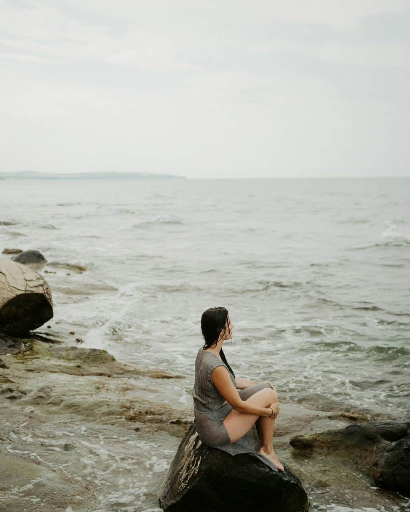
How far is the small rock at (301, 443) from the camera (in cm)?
542.2
